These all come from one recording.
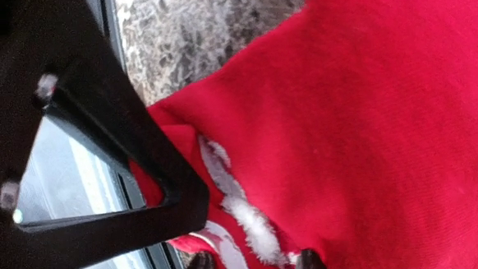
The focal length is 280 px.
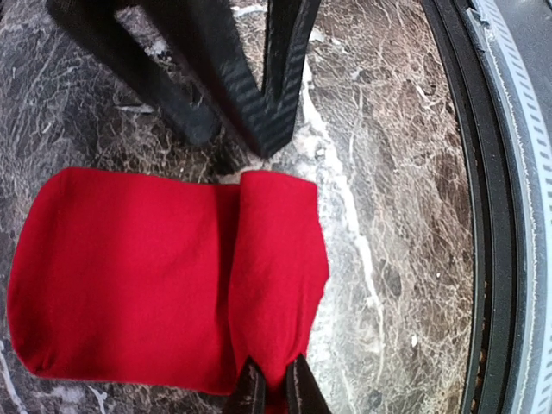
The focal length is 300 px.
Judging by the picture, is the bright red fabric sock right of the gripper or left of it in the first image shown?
Right
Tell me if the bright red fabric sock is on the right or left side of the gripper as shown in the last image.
Left
